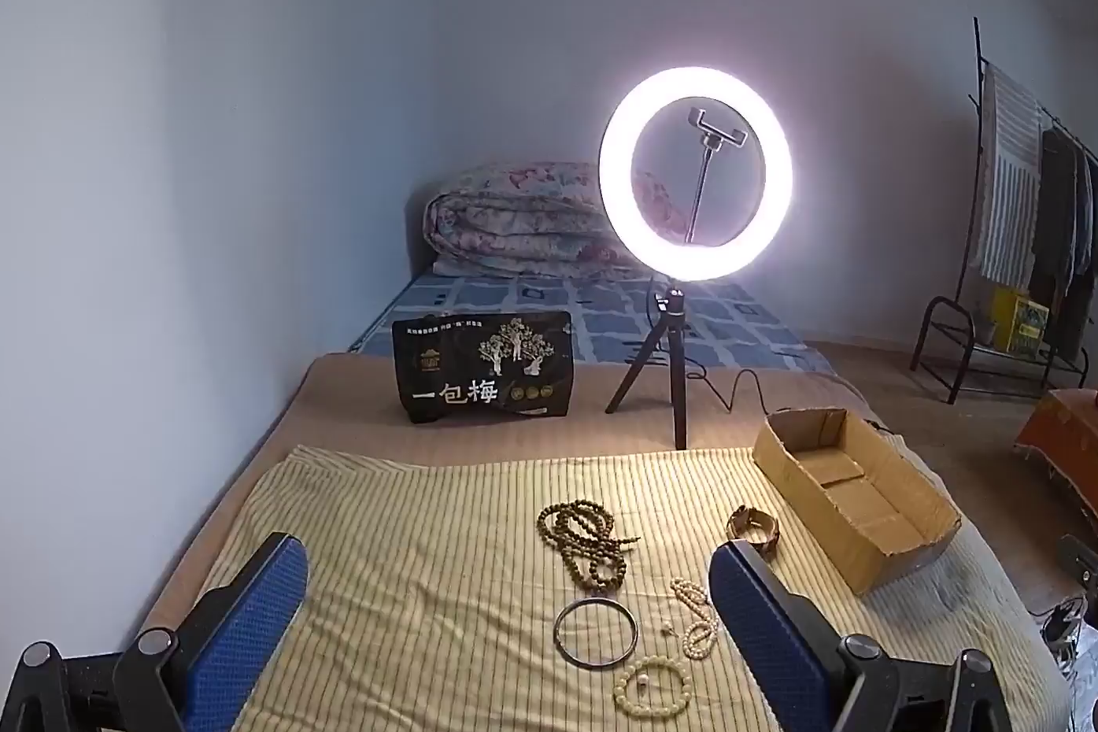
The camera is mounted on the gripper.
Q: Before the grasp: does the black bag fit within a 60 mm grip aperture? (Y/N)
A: N
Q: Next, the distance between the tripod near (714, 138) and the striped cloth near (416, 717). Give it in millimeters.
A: My estimate is 641 mm.
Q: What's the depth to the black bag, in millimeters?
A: 630 mm, roughly.
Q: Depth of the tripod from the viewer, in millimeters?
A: It's about 462 mm away.
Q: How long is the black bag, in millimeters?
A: Best guess, 235 mm.
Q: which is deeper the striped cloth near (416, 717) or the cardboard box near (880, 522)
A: The cardboard box is further away.
